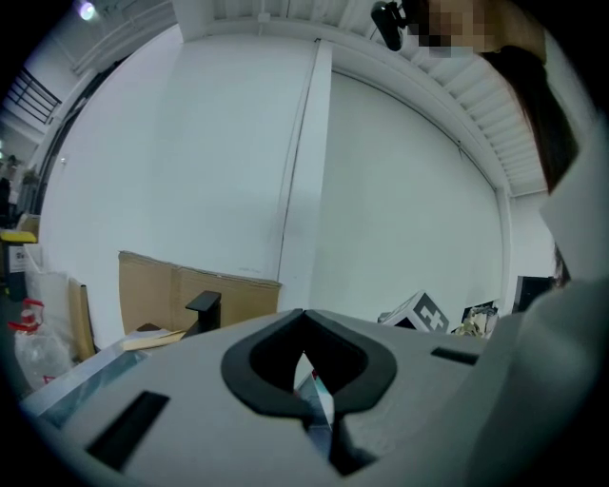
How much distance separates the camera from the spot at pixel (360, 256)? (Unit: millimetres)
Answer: ~683 mm.
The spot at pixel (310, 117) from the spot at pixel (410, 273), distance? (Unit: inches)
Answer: ~38.2 in.
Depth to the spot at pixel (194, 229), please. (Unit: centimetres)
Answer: ~38.7 cm.
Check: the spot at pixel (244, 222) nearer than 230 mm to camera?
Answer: No.
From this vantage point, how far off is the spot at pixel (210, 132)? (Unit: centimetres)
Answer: ~40.9 cm.
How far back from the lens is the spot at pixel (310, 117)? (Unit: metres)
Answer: ~0.459 m.
